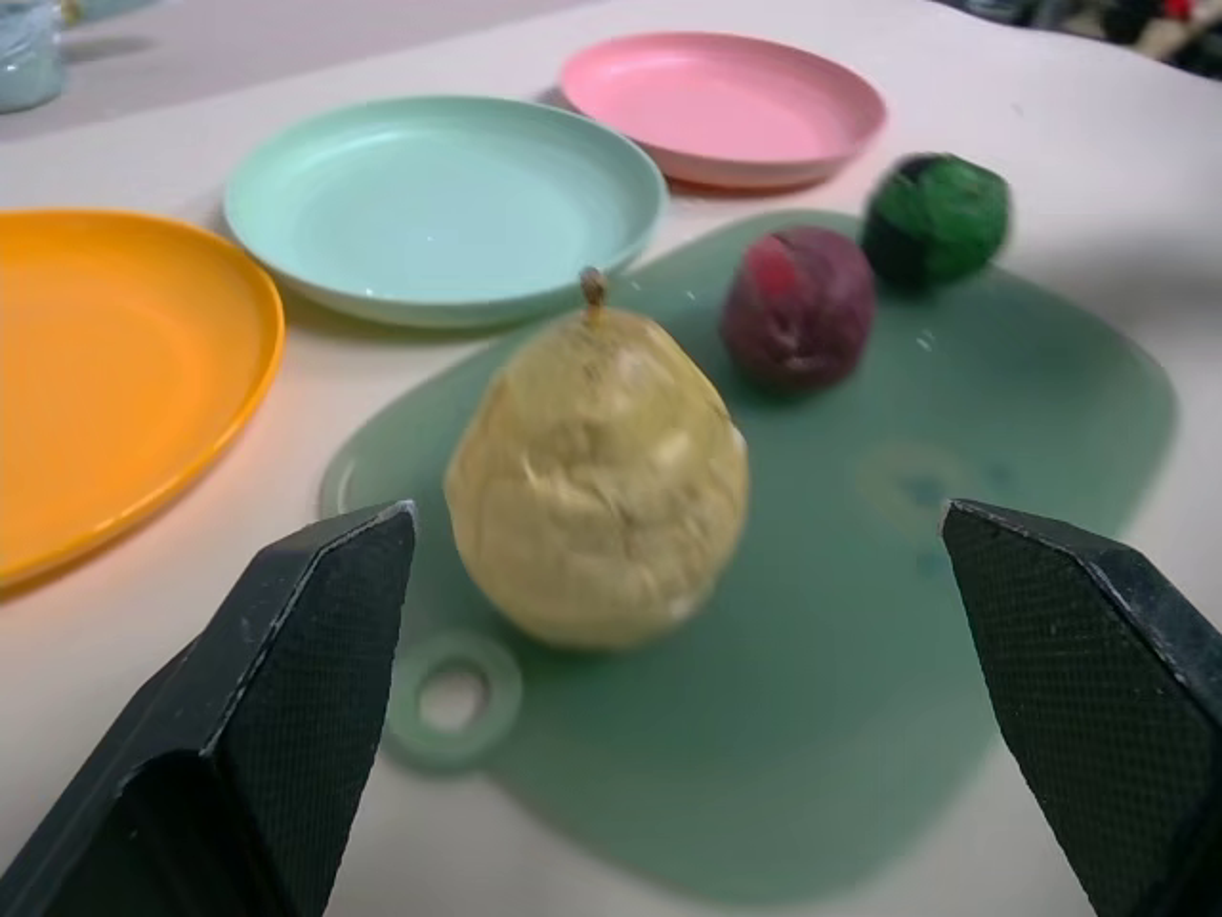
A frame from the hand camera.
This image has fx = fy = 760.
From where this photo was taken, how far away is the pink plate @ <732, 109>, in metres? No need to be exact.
I'd estimate 0.47 m.
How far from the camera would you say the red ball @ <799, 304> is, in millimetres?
245 mm from the camera.
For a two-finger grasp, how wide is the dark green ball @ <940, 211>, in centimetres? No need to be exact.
Somewhere near 5 cm.
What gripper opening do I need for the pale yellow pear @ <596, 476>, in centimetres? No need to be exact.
7 cm or so.
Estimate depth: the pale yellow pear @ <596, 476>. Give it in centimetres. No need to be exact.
Estimated at 16 cm.
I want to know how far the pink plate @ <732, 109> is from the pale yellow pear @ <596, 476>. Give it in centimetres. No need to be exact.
The distance is about 40 cm.
